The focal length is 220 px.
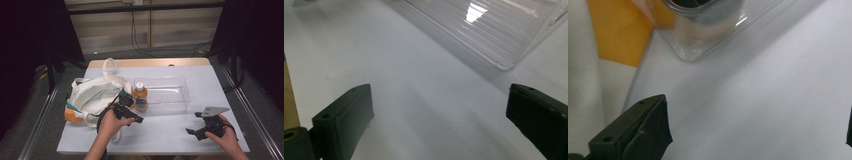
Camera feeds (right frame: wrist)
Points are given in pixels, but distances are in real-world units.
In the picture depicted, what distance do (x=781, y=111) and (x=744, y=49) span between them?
0.06m

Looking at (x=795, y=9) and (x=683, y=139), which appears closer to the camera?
(x=683, y=139)

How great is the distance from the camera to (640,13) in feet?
0.49

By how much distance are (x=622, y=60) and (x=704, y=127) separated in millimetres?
67

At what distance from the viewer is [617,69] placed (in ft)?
0.45

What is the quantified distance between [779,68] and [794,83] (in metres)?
0.02

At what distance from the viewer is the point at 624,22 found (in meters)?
0.14

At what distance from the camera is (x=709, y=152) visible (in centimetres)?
14.8

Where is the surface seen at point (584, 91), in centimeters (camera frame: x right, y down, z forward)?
(-6.0, 0.6, 11.2)

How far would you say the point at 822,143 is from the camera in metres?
0.16

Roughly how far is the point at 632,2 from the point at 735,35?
0.07 m

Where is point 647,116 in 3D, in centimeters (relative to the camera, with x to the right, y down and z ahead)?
(-2.2, 1.3, 8.1)

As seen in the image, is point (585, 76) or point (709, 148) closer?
point (585, 76)

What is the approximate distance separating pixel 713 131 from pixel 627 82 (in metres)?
0.06

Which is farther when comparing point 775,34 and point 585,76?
point 775,34

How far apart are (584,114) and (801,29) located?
0.16 meters

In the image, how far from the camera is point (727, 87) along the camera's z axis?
0.511 feet

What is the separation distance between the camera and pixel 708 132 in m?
0.15

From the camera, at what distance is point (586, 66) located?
0.11 metres

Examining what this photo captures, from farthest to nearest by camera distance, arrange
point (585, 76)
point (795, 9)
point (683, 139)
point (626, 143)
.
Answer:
point (795, 9) → point (683, 139) → point (585, 76) → point (626, 143)

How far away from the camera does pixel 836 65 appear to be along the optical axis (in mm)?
167

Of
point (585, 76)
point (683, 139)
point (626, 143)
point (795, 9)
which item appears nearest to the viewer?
point (626, 143)

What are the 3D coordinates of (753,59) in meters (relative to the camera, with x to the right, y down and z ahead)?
(0.033, -0.016, 0.161)
